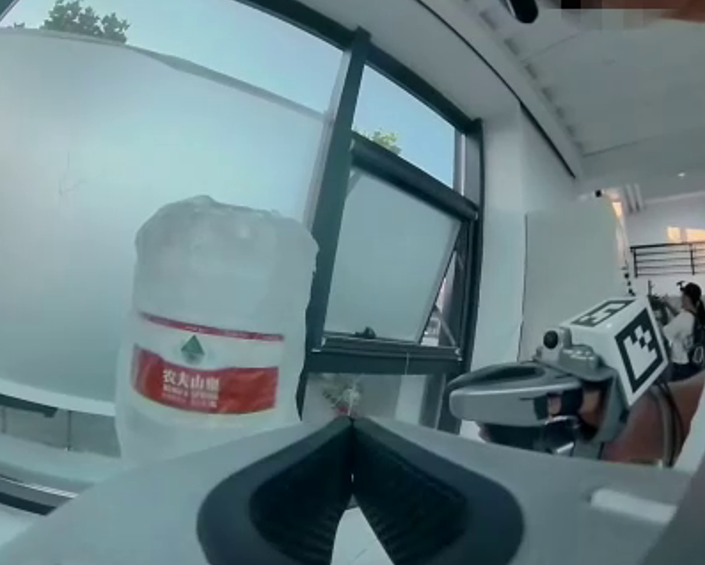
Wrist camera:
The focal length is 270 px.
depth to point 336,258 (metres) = 1.096
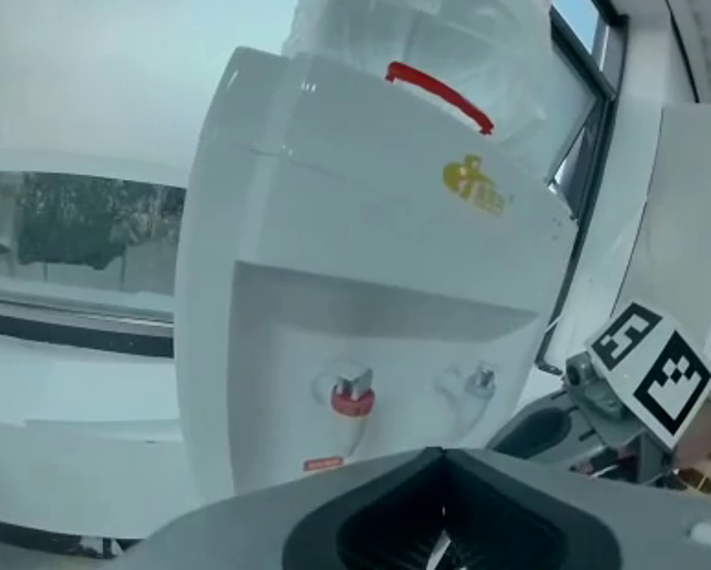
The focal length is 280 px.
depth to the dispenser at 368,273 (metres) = 0.149
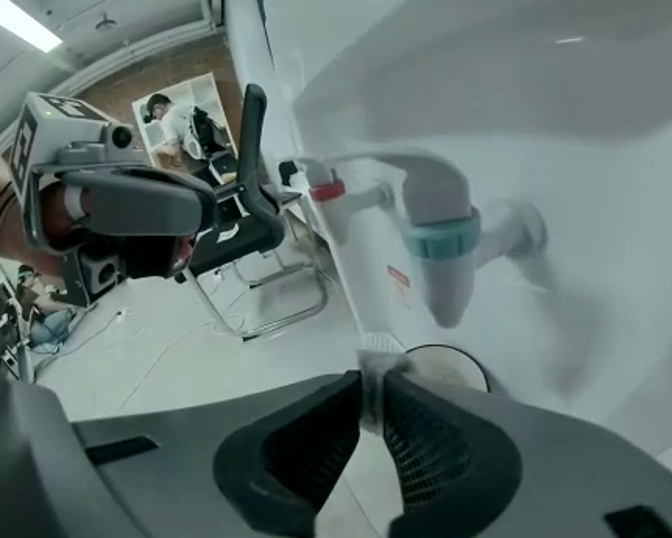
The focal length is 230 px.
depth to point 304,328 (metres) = 1.049
